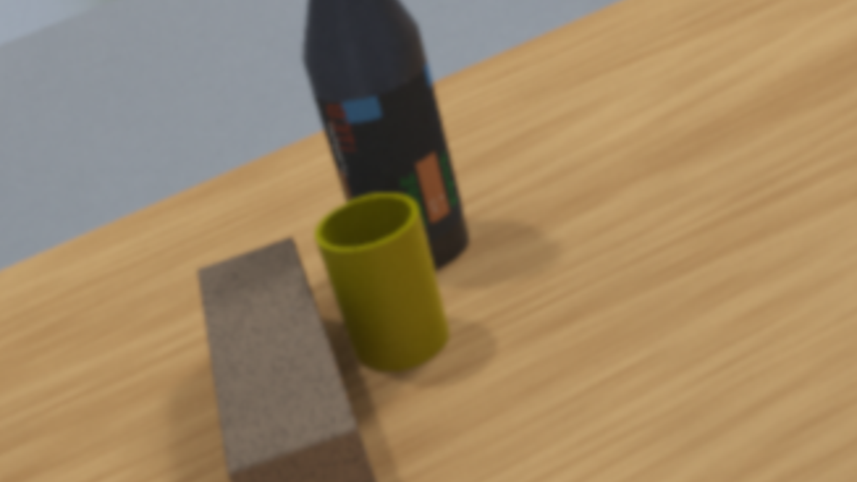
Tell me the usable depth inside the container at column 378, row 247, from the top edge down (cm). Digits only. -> 5.4
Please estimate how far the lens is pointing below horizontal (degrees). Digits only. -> 30
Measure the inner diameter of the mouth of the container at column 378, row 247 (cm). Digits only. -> 3.5
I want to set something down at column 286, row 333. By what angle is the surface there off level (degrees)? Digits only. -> 0
